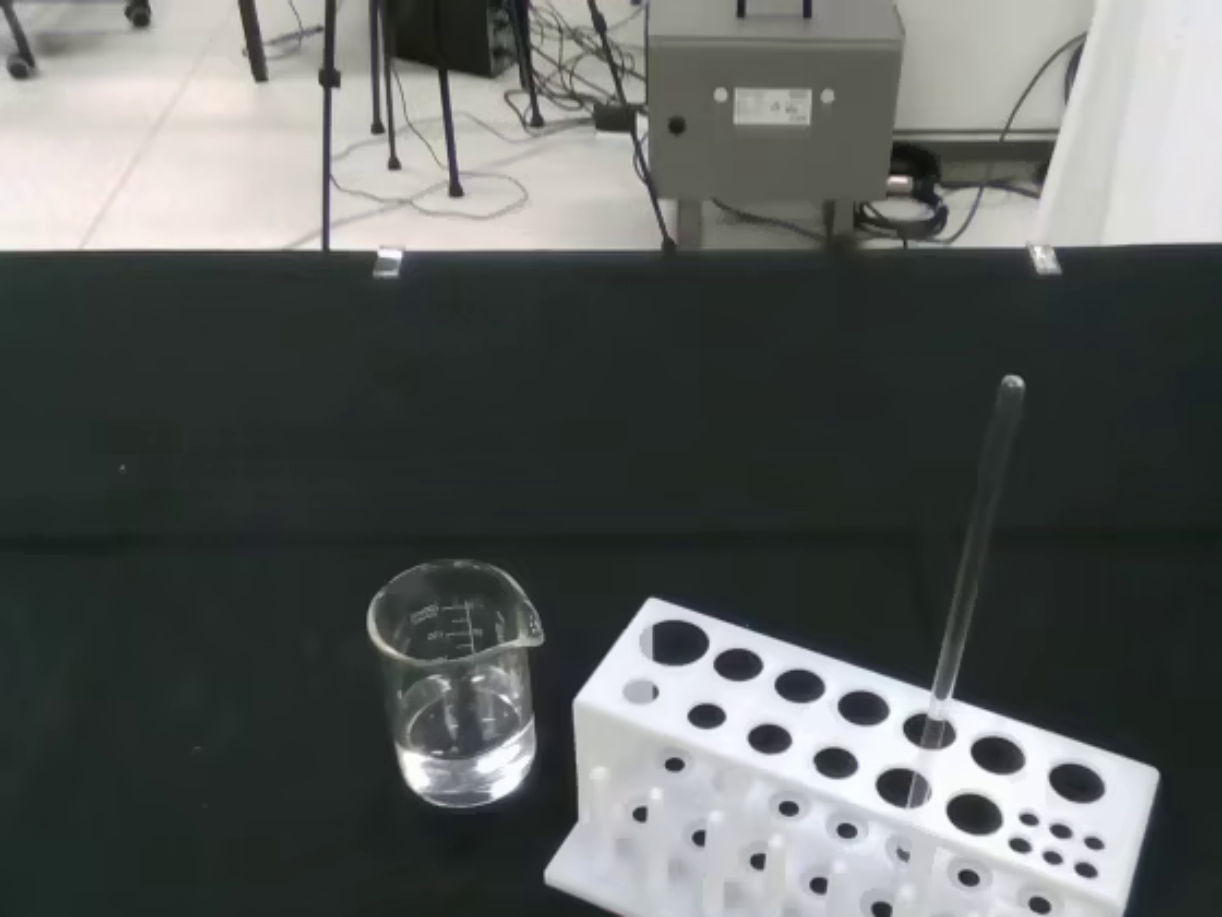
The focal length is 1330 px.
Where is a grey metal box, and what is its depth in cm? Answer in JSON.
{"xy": [775, 99], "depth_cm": 236.4}
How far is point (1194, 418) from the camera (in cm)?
87.5
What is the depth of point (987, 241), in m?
2.633
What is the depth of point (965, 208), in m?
2.727
